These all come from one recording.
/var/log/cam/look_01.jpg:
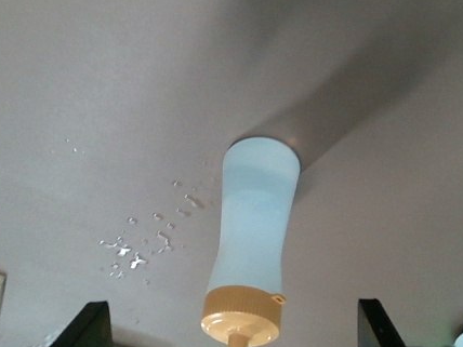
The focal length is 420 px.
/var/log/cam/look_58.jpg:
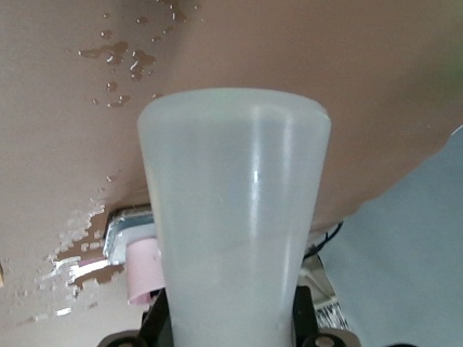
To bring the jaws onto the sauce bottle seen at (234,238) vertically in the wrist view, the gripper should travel 4.1cm up.
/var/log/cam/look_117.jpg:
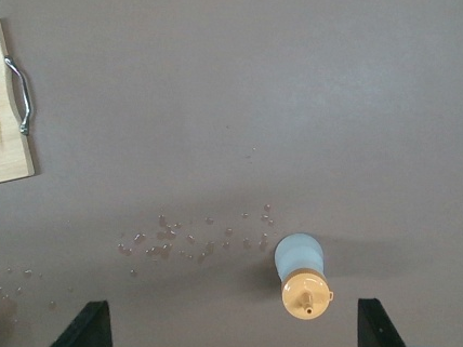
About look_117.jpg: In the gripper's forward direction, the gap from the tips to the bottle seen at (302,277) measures 28.9cm.
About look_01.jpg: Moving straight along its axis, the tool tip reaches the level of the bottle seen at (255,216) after 15.7cm.
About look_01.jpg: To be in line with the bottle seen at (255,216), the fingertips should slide 0.7cm right.
